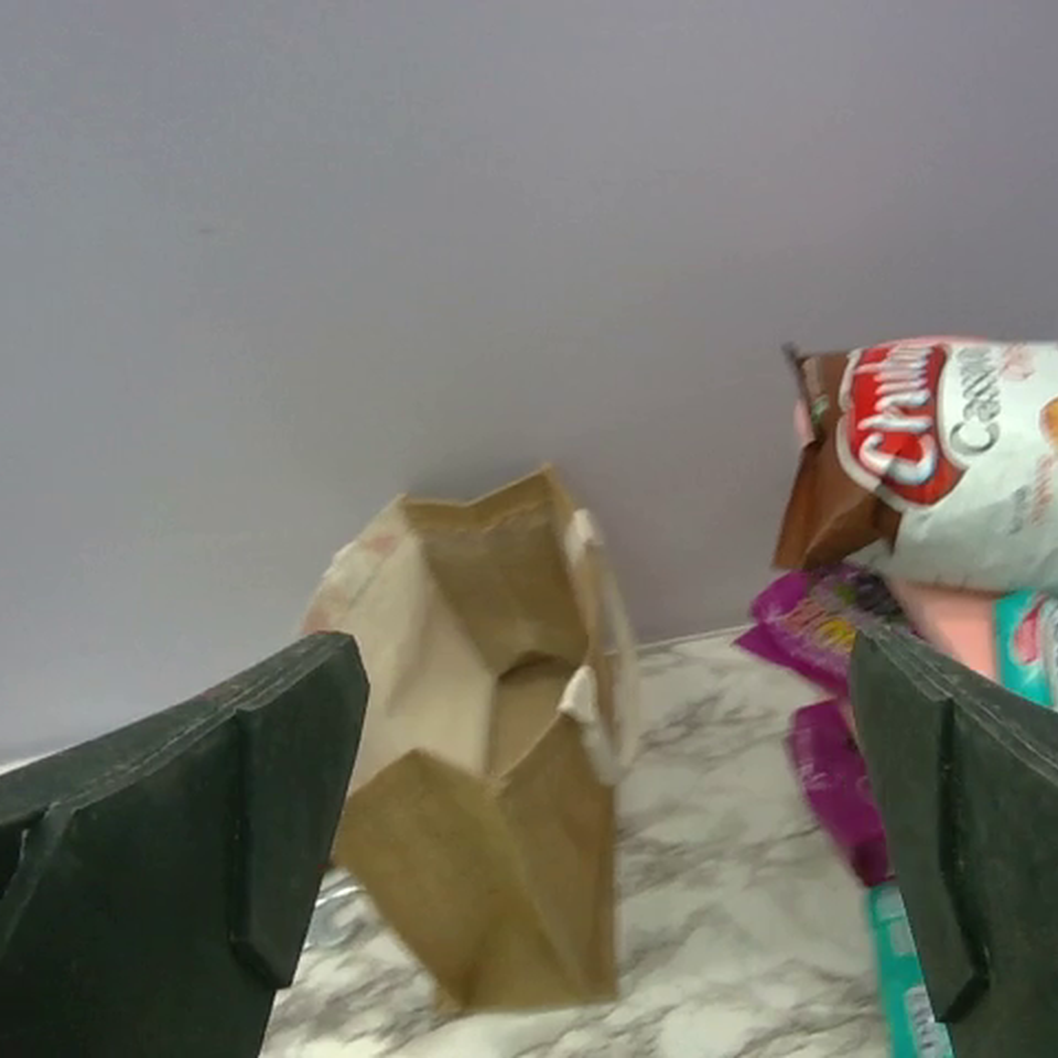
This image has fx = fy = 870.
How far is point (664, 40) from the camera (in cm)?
53.1
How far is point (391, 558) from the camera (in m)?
0.719
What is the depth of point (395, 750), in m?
0.710
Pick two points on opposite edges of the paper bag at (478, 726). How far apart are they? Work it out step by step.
Physical size ≈ 39.2 cm
Edges: (451, 502), (514, 1009)
Apparent size = √((514 - 451)² + (1009 - 502)²) = 511 px
